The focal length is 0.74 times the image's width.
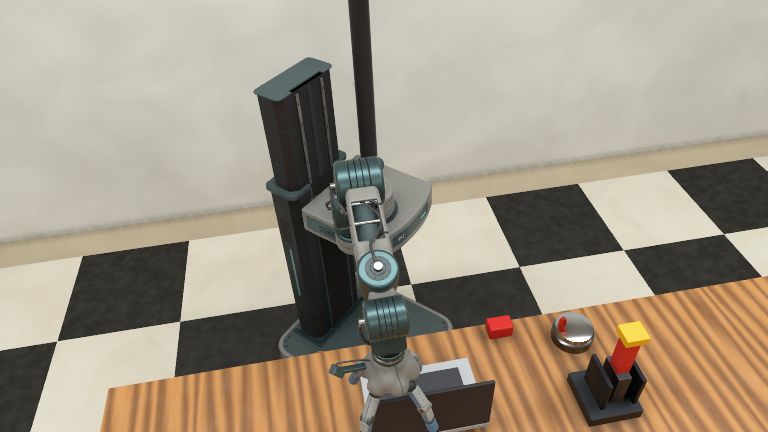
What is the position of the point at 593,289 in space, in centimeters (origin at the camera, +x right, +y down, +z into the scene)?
(90.5, 31.7, 248.1)

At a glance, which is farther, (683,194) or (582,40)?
(683,194)

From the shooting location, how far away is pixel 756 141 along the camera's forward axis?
3248mm

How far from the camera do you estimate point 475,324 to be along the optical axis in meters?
2.367

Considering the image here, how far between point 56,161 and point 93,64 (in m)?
0.546

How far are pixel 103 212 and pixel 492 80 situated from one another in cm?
201.2

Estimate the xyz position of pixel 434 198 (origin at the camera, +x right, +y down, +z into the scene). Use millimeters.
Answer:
(263, -91, 2986)

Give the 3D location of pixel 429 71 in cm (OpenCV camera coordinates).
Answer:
(21.0, -66.6, 265.0)

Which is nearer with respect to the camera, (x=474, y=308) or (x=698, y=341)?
(x=698, y=341)

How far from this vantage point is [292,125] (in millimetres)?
1474

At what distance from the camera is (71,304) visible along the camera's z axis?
2.529m

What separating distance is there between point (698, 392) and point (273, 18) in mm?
1989

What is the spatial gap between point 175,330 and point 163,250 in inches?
20.09

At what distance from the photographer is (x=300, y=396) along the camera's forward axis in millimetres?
1327

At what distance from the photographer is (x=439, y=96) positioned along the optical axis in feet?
9.014

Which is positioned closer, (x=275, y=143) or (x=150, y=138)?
(x=275, y=143)

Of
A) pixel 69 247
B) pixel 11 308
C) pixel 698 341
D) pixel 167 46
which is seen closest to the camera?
pixel 698 341

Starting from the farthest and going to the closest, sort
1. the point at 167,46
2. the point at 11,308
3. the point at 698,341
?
the point at 11,308 > the point at 167,46 > the point at 698,341

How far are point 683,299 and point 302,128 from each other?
108.8 centimetres

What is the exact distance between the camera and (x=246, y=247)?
9.031ft

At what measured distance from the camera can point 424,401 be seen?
3.460 feet

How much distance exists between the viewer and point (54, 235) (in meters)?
2.885

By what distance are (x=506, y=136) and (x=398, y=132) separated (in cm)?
57.9
